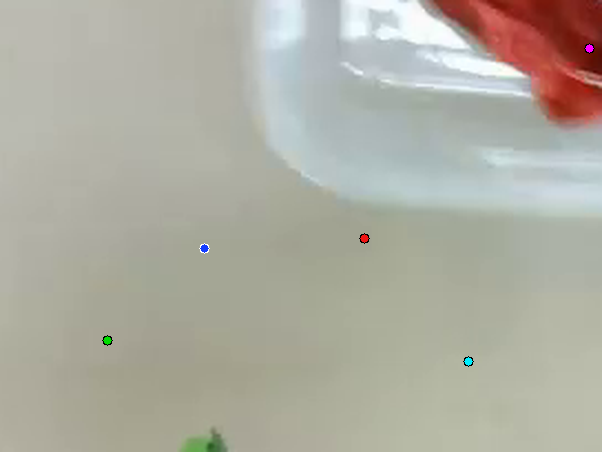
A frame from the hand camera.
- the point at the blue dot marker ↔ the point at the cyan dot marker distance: 0.168 m
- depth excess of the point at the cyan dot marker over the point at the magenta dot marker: 0.078 m
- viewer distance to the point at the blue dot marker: 0.460 m
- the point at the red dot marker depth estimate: 0.452 m
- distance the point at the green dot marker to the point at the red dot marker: 0.167 m
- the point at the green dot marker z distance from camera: 0.475 m
